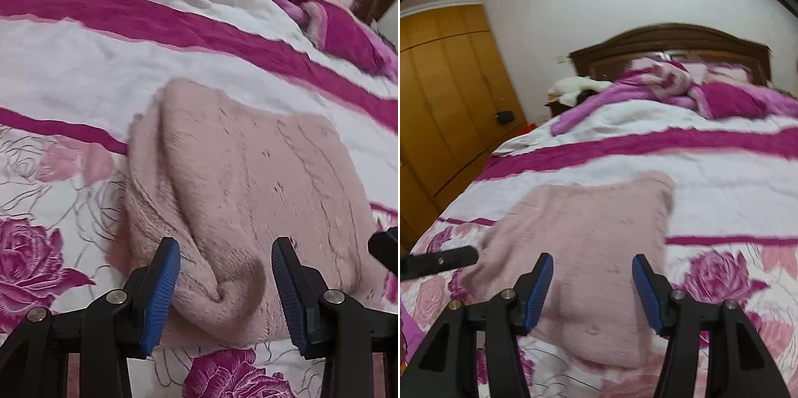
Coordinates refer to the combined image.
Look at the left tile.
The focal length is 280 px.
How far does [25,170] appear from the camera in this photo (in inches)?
7.11

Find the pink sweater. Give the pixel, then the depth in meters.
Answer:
(253, 187), 0.187 meters

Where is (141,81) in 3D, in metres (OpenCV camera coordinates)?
(-0.063, -0.122, 0.268)

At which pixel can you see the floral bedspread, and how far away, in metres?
(3, 254), 0.147 metres

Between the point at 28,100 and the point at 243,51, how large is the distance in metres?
0.328

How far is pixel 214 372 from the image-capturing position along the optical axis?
0.157 metres

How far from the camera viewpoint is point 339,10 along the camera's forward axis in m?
0.565

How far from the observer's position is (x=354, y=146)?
1.213 ft

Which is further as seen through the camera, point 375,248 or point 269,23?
point 269,23

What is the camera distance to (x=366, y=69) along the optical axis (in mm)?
610

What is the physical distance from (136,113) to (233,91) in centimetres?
13.6

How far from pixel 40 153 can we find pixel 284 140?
8.25 inches

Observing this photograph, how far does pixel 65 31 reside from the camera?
0.271 meters

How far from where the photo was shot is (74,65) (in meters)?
0.248

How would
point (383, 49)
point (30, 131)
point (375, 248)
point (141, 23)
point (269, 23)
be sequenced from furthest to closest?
point (383, 49) → point (269, 23) → point (141, 23) → point (30, 131) → point (375, 248)

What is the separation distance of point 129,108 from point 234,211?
151 millimetres

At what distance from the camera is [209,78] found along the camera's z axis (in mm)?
311

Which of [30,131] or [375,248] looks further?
[30,131]

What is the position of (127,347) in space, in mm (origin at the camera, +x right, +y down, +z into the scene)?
(-20, 41, 66)
